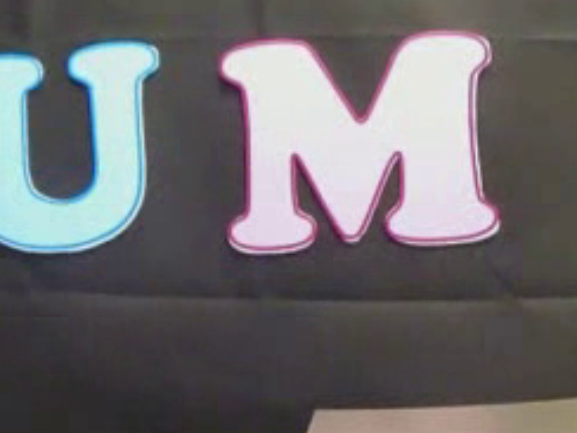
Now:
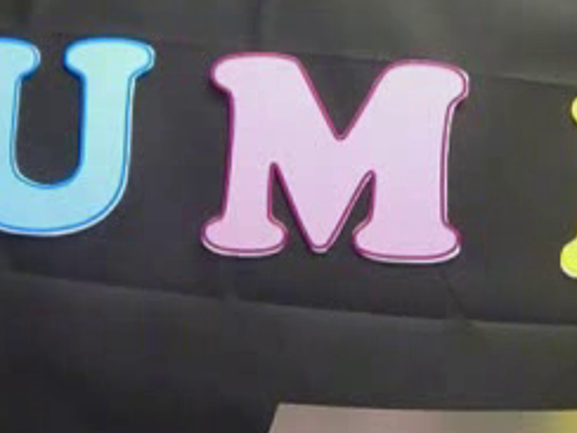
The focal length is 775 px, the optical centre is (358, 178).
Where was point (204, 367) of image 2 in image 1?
[249, 373]
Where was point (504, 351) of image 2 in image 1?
[558, 329]
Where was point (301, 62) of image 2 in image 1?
[311, 46]
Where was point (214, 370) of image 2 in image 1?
[259, 375]
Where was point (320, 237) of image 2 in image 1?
[352, 226]
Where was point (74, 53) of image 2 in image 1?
[77, 61]
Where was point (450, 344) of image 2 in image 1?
[500, 326]
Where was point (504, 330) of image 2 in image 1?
[556, 306]
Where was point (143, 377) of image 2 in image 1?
[186, 386]
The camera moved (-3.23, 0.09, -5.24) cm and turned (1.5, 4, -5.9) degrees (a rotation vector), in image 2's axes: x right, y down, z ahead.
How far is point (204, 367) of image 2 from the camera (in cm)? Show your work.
Match in image 1: (249, 373)
Lens distortion: too large to triangulate
Depth ≈ 101.4 cm
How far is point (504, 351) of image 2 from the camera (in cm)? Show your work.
Match in image 1: (558, 329)
Lens distortion: too large to triangulate
Depth ≈ 104.3 cm
